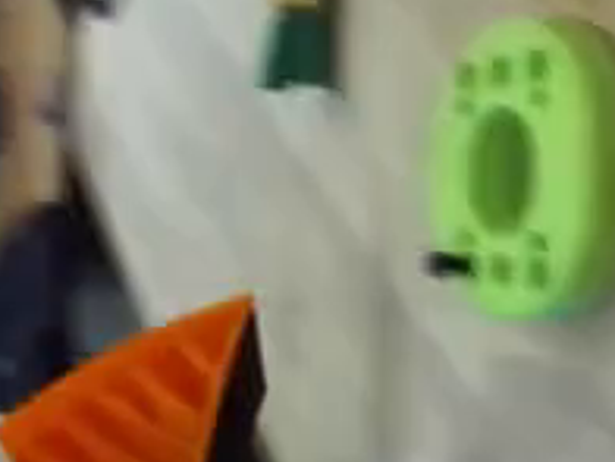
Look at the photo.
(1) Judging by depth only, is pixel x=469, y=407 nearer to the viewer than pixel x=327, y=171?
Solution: Yep.
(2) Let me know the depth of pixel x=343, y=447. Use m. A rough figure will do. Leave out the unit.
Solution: 0.48
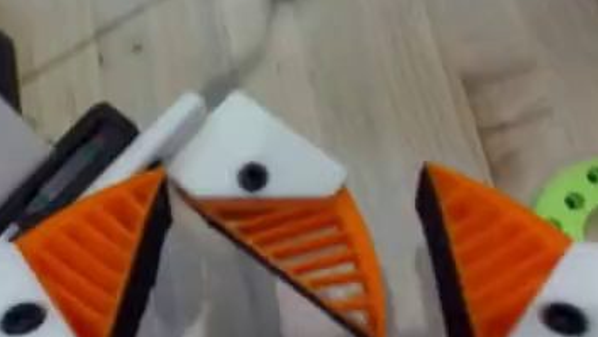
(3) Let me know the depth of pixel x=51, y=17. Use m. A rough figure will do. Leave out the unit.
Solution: 0.43
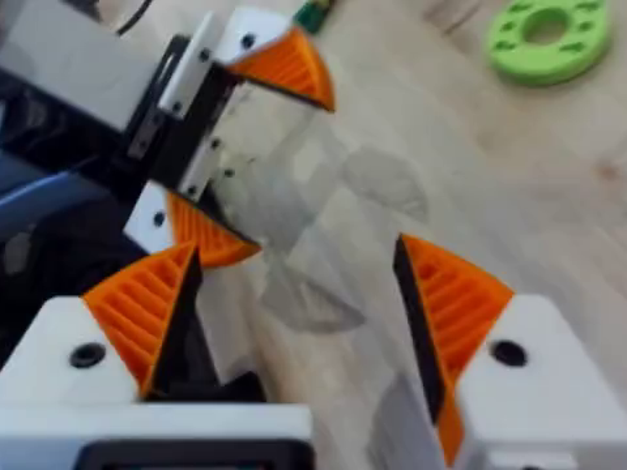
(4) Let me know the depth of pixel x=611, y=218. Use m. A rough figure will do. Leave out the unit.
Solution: 0.35
